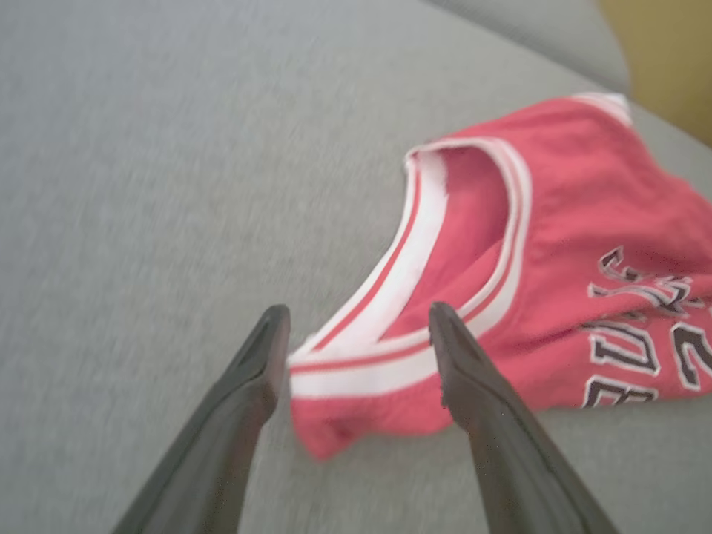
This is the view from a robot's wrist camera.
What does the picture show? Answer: A crumpled red jersey with white trim lies on a grey surface, with two dark gripper fingers in front of it.
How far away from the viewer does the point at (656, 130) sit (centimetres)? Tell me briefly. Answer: The point at (656, 130) sits about 40.4 cm away.
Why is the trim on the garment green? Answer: The trim isn't green; it is white with a red stripe.
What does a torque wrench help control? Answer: How tightly a bolt is fastened
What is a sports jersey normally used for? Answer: Wearing to play or support a sport
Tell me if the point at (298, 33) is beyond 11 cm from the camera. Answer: yep
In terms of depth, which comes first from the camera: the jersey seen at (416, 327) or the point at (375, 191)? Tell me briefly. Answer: Pretty sure it's the jersey seen at (416, 327).
